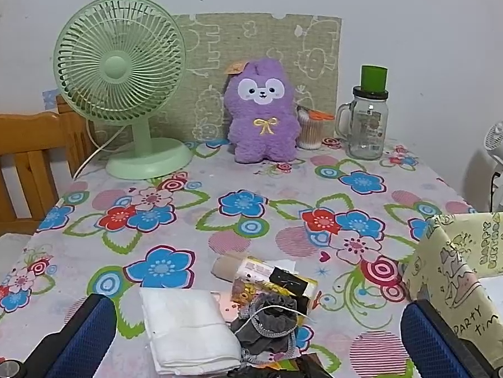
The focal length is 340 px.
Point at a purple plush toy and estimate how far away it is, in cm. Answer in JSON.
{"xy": [262, 113], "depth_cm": 62.8}
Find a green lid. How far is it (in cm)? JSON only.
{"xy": [373, 79], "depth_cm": 60.2}
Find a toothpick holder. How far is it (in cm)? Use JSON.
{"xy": [312, 130], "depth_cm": 69.5}
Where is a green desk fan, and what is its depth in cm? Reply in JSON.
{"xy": [122, 82], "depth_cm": 47.1}
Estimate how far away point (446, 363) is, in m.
0.075
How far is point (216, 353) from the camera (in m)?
0.250
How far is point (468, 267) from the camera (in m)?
0.233
